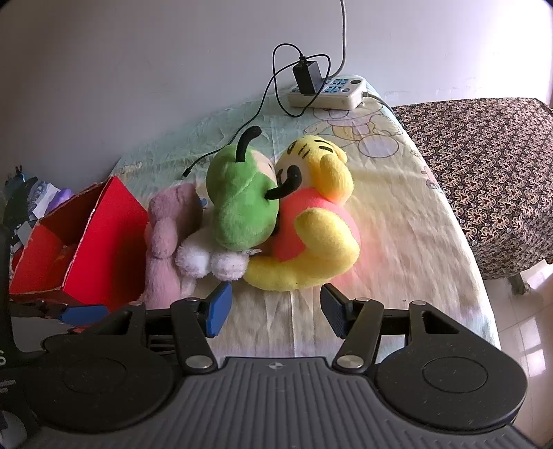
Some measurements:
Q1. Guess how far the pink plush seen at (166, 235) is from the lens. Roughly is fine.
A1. 22 cm

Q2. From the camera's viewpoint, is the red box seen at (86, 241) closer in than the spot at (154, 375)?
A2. nope

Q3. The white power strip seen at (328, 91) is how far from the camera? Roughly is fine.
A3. 46 cm

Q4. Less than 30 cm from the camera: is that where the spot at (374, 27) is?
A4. nope

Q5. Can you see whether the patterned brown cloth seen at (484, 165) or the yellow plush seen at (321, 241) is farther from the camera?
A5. the patterned brown cloth

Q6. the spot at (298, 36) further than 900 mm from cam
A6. nope

